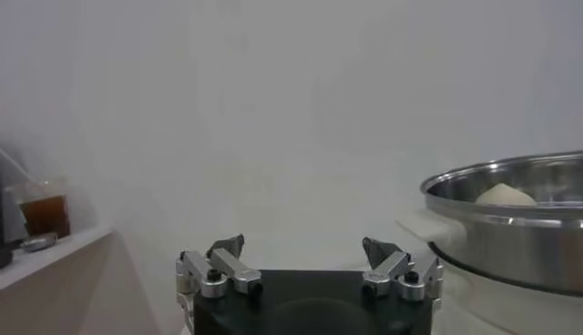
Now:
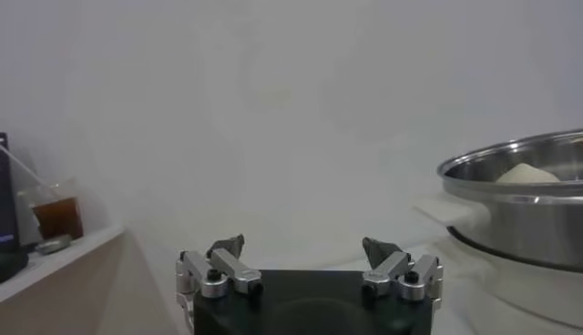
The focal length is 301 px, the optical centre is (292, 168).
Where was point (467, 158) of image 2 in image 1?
[449, 176]
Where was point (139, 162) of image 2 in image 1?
[131, 163]
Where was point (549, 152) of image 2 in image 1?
[526, 173]
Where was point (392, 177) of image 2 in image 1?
[379, 190]
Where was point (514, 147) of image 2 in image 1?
[493, 168]
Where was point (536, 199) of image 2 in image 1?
[510, 220]
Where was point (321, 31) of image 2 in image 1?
[317, 44]
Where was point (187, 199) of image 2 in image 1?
[177, 202]
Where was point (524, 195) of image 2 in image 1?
[499, 216]
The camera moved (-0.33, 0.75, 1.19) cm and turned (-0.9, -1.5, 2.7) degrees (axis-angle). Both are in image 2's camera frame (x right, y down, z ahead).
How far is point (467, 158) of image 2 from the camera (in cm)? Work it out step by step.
Match in image 1: (449, 176)
Lens distortion: small
Without the rotation = (449, 176) rotated by (0.9, 1.5, -2.7) degrees = (459, 164)
Parallax in x = 459 - 467 = -8 px, too small to triangulate
Estimated depth ≈ 44.4 cm
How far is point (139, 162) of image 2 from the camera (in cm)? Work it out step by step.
Match in image 1: (131, 163)
Lens distortion: small
Without the rotation = (131, 163) rotated by (0.9, 1.5, -2.7) degrees = (141, 166)
Parallax in y = 166 - 162 = 4 px, too small to triangulate
Estimated depth ≈ 64.9 cm
